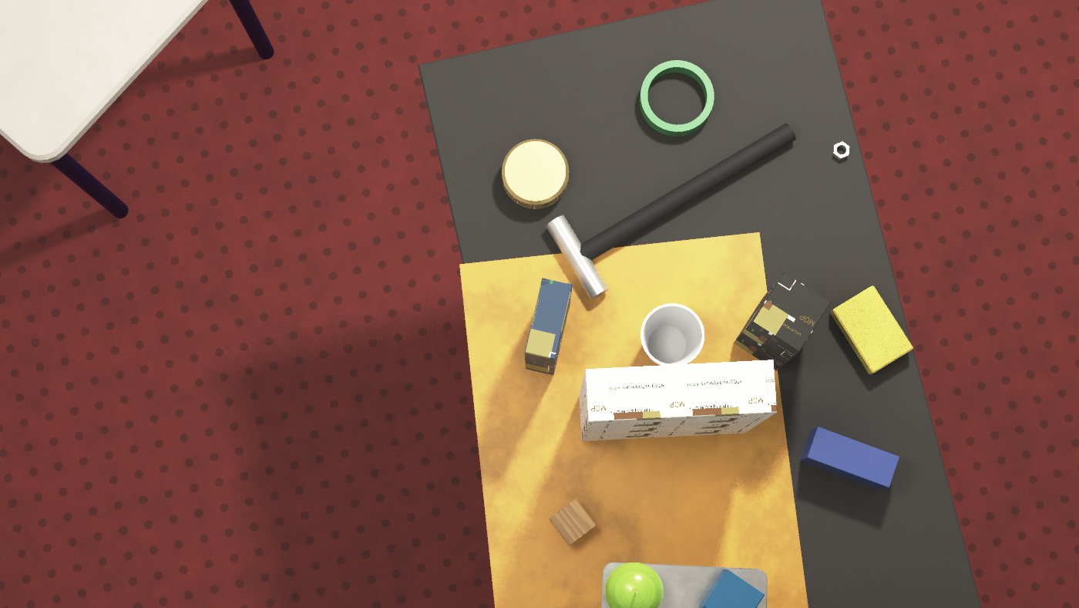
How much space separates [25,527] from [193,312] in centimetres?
46.1

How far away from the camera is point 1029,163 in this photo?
301.6cm

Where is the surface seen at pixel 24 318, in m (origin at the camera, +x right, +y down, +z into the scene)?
(-0.894, 0.025, 2.972)

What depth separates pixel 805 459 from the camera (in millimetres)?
2108

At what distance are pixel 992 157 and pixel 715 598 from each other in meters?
1.41

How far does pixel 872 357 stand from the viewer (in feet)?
6.99

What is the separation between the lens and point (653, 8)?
120.39 inches

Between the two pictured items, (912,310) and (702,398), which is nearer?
(702,398)

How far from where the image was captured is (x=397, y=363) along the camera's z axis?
296.2cm

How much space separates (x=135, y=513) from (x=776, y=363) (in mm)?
1306

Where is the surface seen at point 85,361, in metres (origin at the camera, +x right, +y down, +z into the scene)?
(-0.785, 0.099, 2.961)

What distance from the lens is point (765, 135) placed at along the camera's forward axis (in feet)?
7.16

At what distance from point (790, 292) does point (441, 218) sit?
1.13 metres

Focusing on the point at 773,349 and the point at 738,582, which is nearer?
the point at 738,582

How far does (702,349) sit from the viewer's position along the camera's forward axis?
2160mm

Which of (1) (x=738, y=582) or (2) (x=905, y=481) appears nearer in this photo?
(1) (x=738, y=582)

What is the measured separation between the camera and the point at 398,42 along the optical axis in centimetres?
304.8
